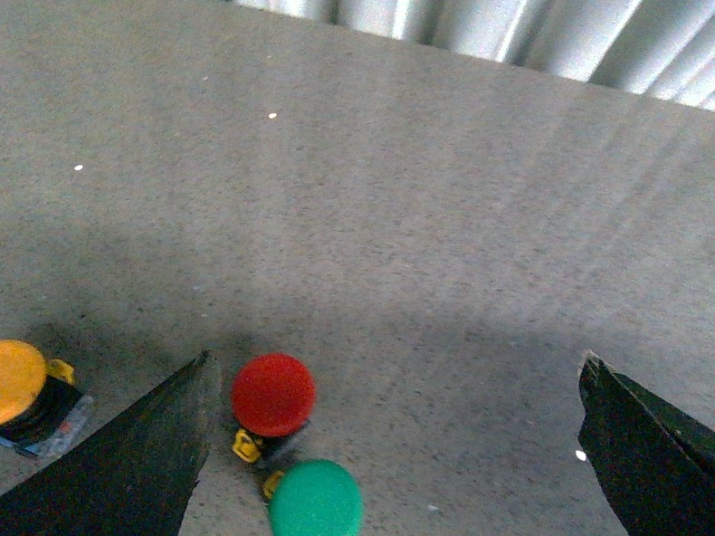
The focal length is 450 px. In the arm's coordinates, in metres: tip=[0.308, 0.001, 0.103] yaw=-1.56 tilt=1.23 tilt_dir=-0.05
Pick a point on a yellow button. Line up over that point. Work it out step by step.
Yellow button: at (21, 380)
Where the gripper would land: (339, 465)
Error right in the image ≈ -0.129 m
Error up in the image ≈ 0.033 m
Image right, in the arm's axes = (cos(yaw), sin(yaw)) = (cos(-1.56), sin(-1.56)) = (0.011, -1.000)
Image up, in the arm's axes = (-sin(yaw), cos(yaw)) = (1.000, 0.011)
Move = error right × image right + error up × image up = -0.129 × (0.011, -1.000) + 0.033 × (1.000, 0.011) = (0.032, 0.129) m
Target = tip + move = (0.308, 0.001) + (0.032, 0.129) = (0.340, 0.130) m
Distance to move = √(0.032² + 0.129²) = 0.133 m
Lined up before moving (within 0.02 m)? 0.133 ≥ 0.02, so no
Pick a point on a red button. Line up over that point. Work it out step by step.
Red button: at (273, 393)
Where the gripper would land: (339, 465)
Error right in the image ≈ -0.026 m
Error up in the image ≈ 0.036 m
Image right, in the arm's axes = (cos(yaw), sin(yaw)) = (cos(-1.56), sin(-1.56)) = (0.011, -1.000)
Image up, in the arm's axes = (-sin(yaw), cos(yaw)) = (1.000, 0.011)
Move = error right × image right + error up × image up = -0.026 × (0.011, -1.000) + 0.036 × (1.000, 0.011) = (0.036, 0.026) m
Target = tip + move = (0.308, 0.001) + (0.036, 0.026) = (0.344, 0.027) m
Distance to move = √(0.036² + 0.026²) = 0.044 m
Lined up before moving (within 0.02 m)? 0.044 ≥ 0.02, so no
